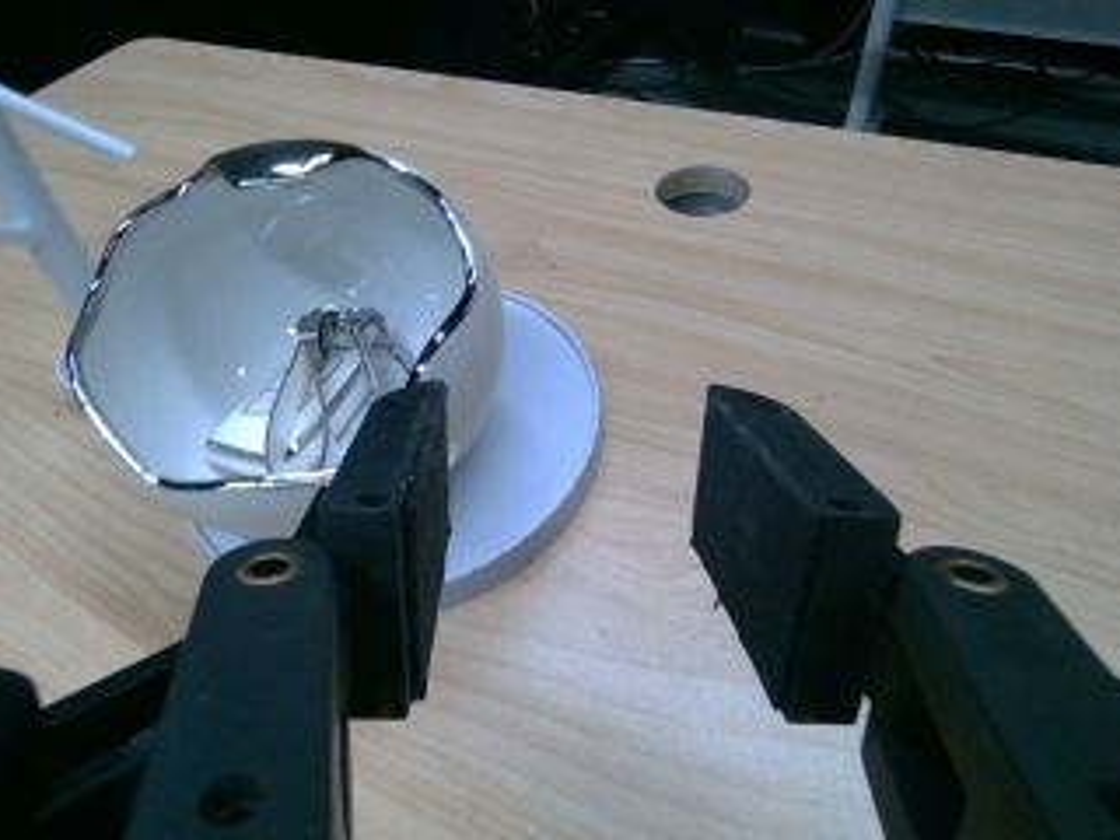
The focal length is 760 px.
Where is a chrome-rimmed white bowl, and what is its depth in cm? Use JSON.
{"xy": [306, 229], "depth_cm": 28.5}
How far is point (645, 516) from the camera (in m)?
0.273
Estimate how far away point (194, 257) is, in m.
0.272
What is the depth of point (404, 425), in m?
0.093
